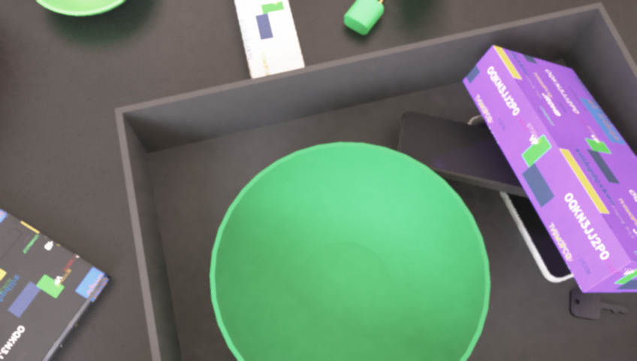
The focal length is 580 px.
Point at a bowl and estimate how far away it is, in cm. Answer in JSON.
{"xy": [349, 262], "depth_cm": 46.4}
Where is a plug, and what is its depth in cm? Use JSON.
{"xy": [363, 15], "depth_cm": 54.4}
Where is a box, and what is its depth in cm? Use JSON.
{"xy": [565, 163], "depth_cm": 38.0}
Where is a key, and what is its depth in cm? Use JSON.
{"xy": [590, 304], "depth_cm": 45.5}
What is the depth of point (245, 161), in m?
0.50
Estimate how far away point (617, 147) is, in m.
0.43
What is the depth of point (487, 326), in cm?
45.1
